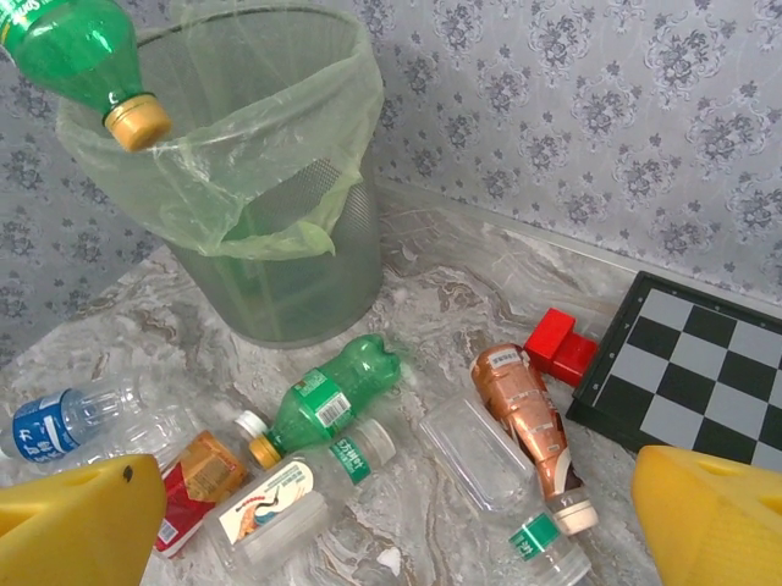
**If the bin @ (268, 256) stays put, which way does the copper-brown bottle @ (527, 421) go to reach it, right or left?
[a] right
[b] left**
[b] left

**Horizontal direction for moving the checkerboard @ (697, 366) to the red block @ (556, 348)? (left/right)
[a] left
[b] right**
[a] left

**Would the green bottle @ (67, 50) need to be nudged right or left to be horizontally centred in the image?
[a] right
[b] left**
[a] right

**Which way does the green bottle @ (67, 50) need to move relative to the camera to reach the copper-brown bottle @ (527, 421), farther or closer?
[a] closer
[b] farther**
[b] farther

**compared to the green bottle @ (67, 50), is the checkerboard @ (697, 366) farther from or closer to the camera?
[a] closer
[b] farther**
[b] farther

